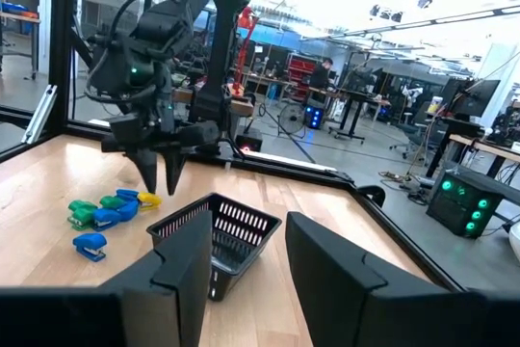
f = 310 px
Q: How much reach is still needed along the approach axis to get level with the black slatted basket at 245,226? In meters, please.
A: about 0.299m
